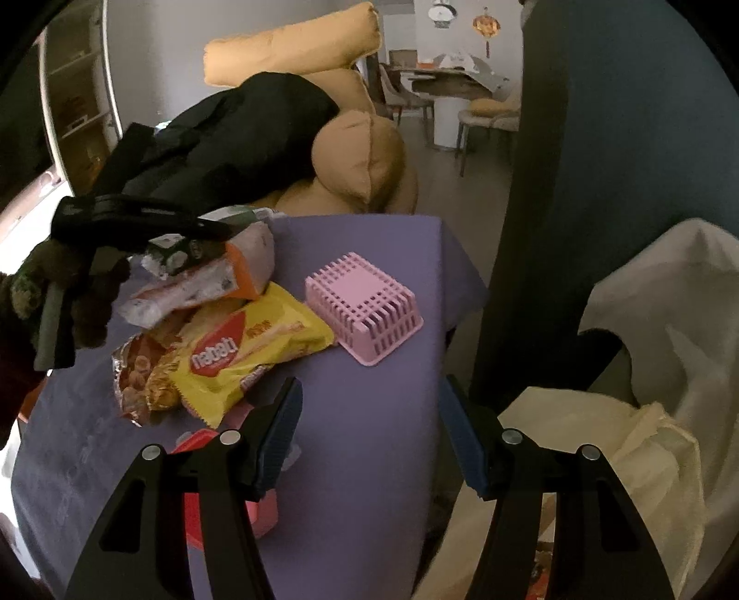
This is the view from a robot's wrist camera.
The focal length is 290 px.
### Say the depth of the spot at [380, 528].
Around 118 mm.

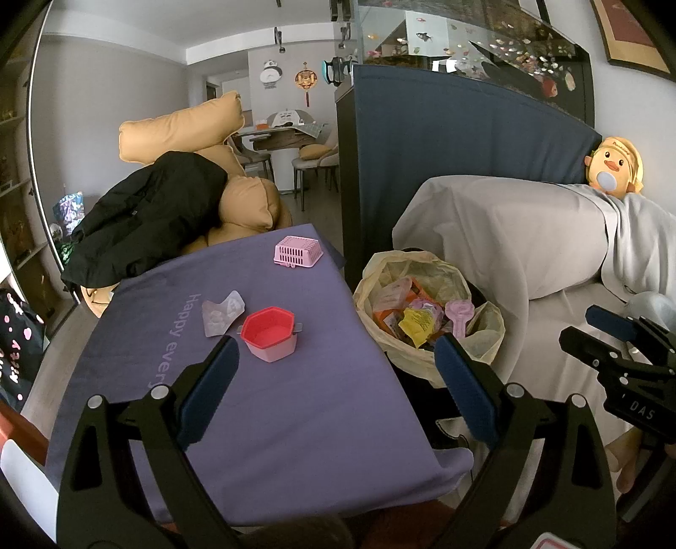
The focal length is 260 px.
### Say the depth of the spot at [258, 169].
Around 3580 mm.

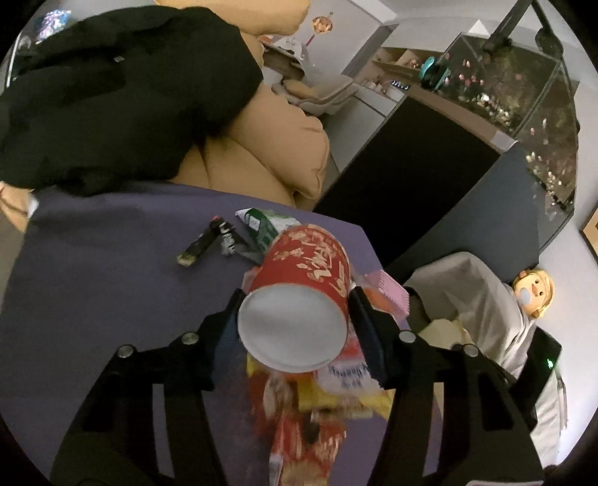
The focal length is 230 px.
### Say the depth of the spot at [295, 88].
Around 1751 mm.

